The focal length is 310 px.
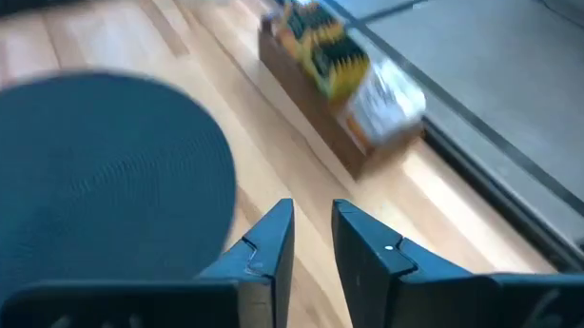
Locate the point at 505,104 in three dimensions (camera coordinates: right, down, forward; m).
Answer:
(1.147, -0.322, 1.661)

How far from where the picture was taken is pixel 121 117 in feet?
1.23

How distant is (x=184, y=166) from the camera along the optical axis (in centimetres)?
34.4

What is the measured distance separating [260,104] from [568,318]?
390 mm

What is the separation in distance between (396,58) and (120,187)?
5.884 ft

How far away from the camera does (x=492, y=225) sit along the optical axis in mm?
333

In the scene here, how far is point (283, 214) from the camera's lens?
0.09 m

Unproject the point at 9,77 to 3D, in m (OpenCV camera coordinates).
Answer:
(-0.371, -0.114, 0.399)

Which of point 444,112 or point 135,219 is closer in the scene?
point 135,219

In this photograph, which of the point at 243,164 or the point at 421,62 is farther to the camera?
the point at 421,62

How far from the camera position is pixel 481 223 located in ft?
1.09

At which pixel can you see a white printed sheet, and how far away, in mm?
[386,101], 331 mm

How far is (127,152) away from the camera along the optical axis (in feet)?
1.14

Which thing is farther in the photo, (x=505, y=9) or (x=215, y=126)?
(x=505, y=9)

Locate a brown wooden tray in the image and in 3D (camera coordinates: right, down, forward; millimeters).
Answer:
(353, 136), at (66, -30, 336)

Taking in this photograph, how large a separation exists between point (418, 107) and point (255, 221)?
202mm

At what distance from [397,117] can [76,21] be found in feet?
1.65

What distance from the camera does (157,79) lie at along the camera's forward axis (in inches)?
16.41

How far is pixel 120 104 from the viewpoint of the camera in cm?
38.7
